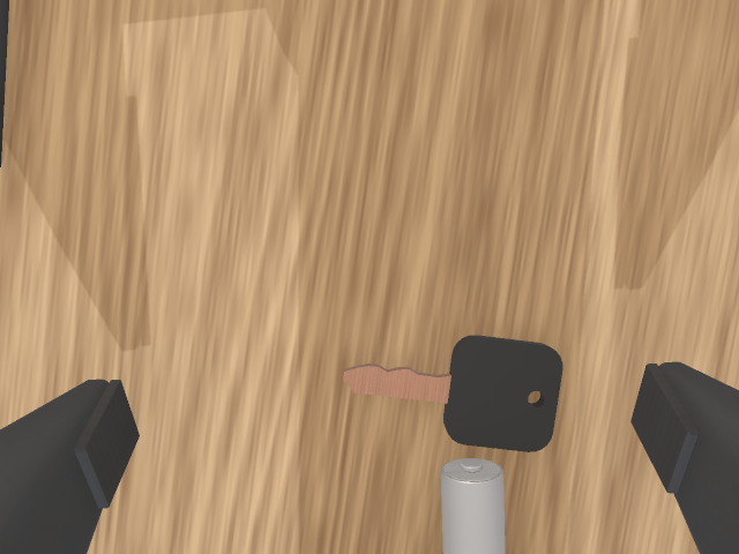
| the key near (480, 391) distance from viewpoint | 14 centimetres |
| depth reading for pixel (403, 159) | 14 centimetres |
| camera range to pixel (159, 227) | 14 centimetres |
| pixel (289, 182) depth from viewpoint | 14 centimetres |
